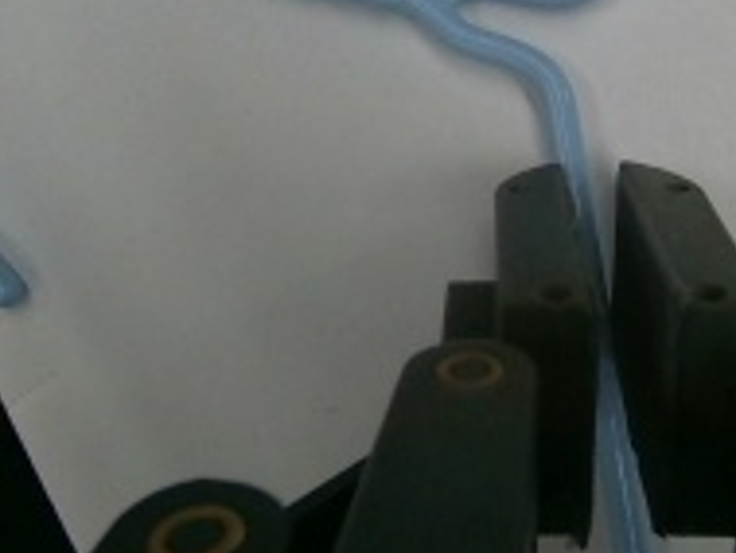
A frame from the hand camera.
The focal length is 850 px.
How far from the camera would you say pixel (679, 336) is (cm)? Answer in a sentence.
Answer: Pixel (679, 336) lies at roughly 7.0 centimetres from the camera.
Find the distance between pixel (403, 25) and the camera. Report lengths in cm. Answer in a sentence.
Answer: Relative to the camera, pixel (403, 25) sits at a depth of 11.3 centimetres.
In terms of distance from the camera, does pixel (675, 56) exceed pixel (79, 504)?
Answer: no
